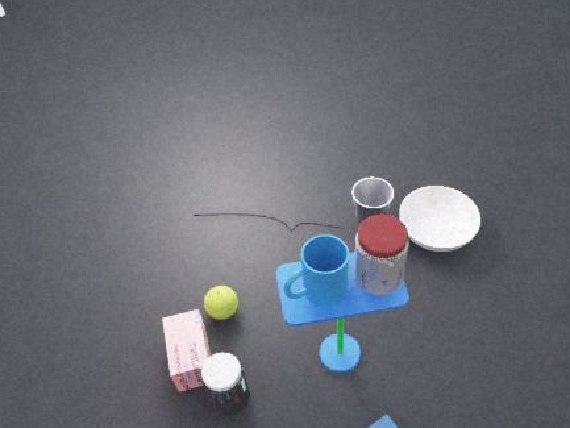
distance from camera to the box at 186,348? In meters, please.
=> about 1.053 m
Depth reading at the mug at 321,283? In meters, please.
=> about 0.836 m
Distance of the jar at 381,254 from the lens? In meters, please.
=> about 0.811 m
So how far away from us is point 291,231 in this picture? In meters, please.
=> about 1.303 m
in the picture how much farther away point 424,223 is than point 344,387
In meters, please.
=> about 0.231 m
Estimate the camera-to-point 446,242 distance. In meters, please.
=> about 1.247 m
